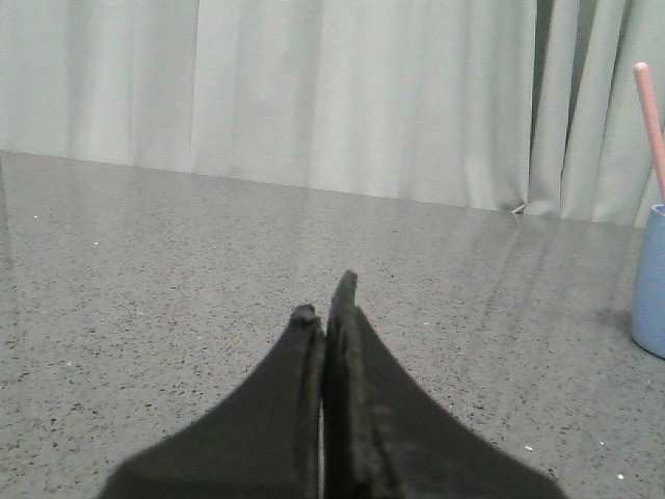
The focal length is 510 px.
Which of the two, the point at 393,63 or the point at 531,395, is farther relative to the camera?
the point at 393,63

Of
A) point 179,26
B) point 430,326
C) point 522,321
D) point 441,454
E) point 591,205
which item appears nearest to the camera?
point 441,454

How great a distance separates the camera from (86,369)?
0.944ft

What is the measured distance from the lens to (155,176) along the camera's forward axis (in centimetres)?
75.7

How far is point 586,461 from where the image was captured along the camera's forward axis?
0.262m

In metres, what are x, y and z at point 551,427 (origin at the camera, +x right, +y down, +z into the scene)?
(0.121, 0.112, 0.286)

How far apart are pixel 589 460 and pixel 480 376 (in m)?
0.079

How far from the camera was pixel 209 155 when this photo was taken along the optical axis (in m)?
0.788

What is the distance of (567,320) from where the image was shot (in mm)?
429

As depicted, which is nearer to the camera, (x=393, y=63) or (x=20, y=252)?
(x=20, y=252)

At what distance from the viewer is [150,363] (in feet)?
0.985

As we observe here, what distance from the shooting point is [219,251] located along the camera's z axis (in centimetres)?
49.4

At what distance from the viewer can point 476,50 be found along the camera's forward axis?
0.734 meters

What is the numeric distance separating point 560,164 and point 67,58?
2.476ft

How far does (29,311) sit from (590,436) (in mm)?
354

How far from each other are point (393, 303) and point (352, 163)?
40.2cm

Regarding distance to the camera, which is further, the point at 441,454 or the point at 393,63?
the point at 393,63

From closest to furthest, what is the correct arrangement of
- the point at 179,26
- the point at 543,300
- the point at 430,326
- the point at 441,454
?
1. the point at 441,454
2. the point at 430,326
3. the point at 543,300
4. the point at 179,26

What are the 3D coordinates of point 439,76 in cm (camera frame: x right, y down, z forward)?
(15.4, -21.9, 74.7)

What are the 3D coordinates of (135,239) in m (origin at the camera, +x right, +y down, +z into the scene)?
(-0.192, 0.013, 0.496)

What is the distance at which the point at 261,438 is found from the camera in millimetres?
65

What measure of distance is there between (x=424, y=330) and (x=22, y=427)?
0.258m

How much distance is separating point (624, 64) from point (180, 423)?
784 mm
